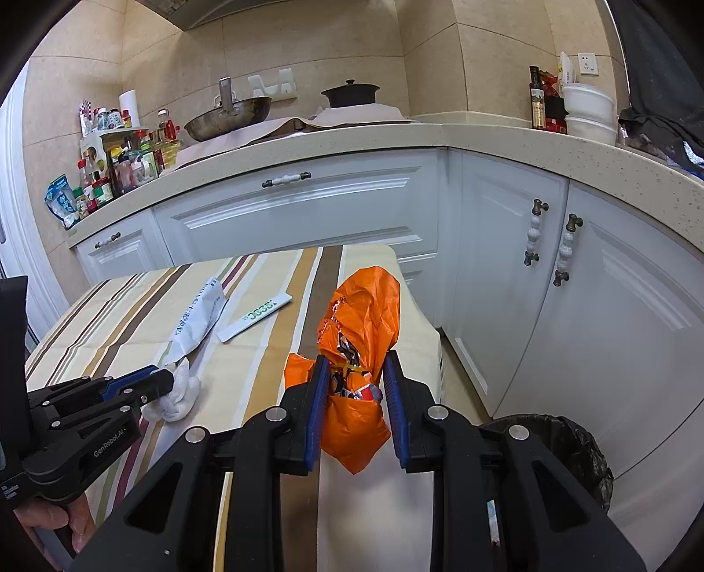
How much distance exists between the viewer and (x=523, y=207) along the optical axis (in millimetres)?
399

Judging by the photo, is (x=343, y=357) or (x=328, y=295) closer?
(x=343, y=357)

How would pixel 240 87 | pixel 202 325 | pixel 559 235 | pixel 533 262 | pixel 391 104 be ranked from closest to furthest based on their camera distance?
pixel 202 325 < pixel 559 235 < pixel 533 262 < pixel 240 87 < pixel 391 104

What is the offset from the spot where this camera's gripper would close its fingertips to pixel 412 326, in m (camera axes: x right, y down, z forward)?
(0.050, -0.009, 0.109)

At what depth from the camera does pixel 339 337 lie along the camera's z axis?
4.83 inches

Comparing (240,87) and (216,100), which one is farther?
(240,87)

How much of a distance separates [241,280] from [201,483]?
13.08 inches

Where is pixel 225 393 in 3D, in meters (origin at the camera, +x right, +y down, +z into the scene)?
(-0.106, 0.079, 0.192)

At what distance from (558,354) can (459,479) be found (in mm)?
463

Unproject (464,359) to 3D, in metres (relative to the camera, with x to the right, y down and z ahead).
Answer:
(0.339, 0.198, 0.778)

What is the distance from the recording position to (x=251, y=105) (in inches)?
24.75

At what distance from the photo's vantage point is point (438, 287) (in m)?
0.85

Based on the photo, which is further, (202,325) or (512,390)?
(512,390)

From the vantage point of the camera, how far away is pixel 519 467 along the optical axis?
49 millimetres

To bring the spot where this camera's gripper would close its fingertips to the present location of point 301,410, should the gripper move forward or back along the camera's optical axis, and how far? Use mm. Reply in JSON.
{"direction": "back", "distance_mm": 47}

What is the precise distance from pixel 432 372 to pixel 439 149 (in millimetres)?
612

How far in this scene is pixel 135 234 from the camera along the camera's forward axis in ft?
1.84

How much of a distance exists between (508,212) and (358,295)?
1.516 ft

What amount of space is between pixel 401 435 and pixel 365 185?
2.116 ft

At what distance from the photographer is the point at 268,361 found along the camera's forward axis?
220 millimetres

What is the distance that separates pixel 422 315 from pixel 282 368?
0.14 m

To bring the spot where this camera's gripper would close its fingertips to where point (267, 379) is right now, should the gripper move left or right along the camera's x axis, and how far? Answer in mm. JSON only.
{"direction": "left", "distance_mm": 72}

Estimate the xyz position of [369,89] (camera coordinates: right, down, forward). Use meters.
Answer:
(0.046, -0.675, 0.697)

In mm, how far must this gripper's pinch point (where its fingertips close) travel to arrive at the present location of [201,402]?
149

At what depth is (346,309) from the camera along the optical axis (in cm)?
13.0

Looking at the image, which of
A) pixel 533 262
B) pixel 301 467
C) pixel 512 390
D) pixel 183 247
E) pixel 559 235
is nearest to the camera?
pixel 301 467

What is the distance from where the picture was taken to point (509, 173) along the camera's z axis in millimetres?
406
